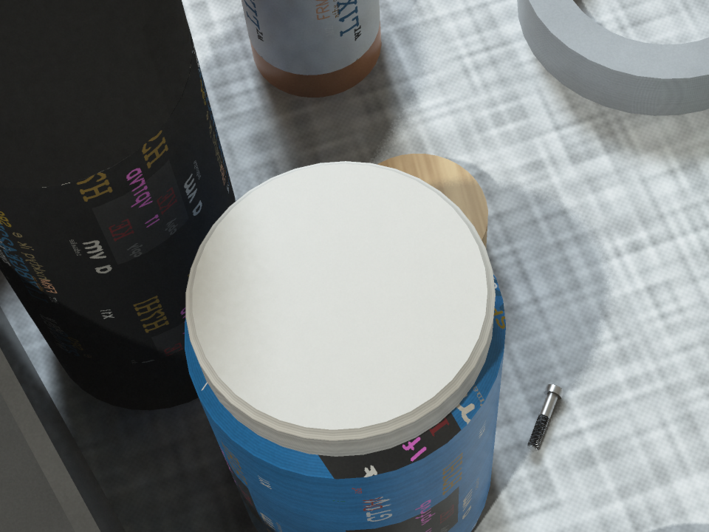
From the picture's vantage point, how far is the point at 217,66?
20.85 inches

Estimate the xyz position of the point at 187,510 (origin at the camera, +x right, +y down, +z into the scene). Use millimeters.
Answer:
(-56, 81, 447)

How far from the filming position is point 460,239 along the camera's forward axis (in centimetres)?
33.6

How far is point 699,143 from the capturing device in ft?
1.64

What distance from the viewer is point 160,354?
42.6 cm

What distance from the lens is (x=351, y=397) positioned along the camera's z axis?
12.51 inches

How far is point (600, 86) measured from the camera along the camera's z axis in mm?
502

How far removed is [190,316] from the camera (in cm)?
33.1

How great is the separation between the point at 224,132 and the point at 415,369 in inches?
8.62

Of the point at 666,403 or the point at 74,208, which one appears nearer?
the point at 74,208

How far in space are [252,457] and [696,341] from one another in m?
0.19

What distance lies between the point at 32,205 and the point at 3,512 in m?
0.15

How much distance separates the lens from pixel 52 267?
0.37 m

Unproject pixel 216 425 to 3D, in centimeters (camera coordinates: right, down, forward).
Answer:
(-3.5, 4.1, 34.2)

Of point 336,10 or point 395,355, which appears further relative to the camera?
point 336,10

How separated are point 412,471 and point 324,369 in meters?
0.04

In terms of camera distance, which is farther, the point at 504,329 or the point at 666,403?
the point at 666,403
